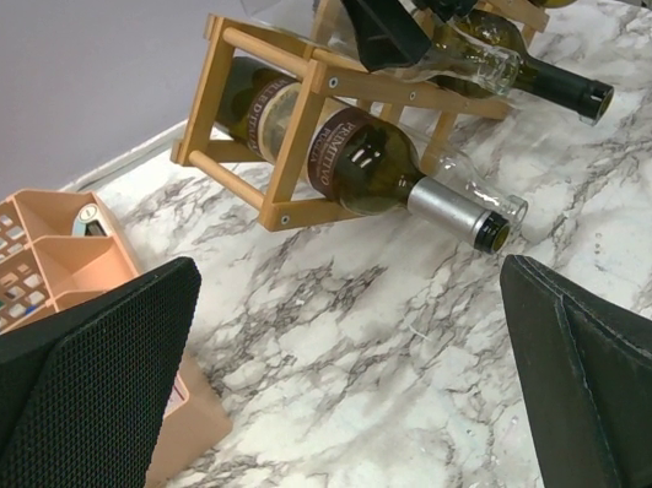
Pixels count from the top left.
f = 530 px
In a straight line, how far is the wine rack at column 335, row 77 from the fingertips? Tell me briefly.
About 23.7 cm straight-line.

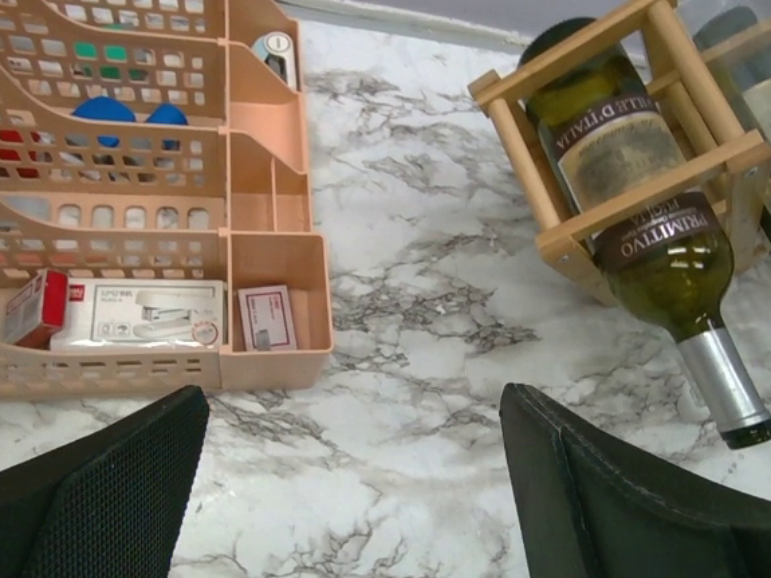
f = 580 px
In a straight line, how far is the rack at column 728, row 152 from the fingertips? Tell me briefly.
About 26.3 cm straight-line.

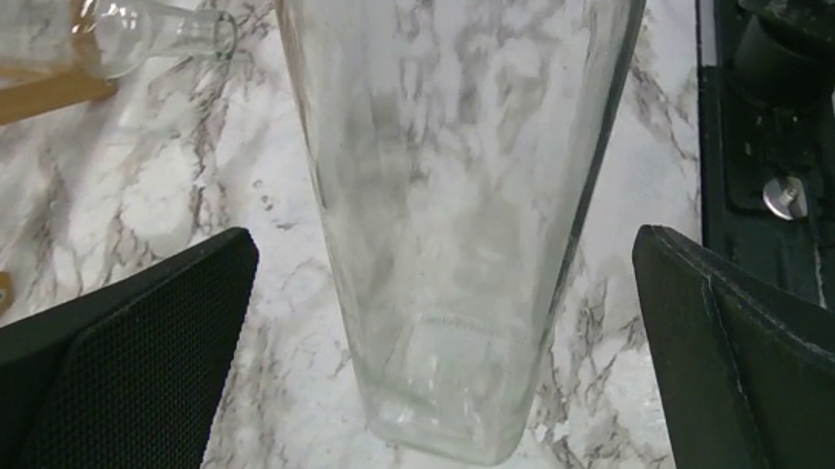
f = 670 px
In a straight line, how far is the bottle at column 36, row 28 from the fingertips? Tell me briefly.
About 36.7 cm straight-line.

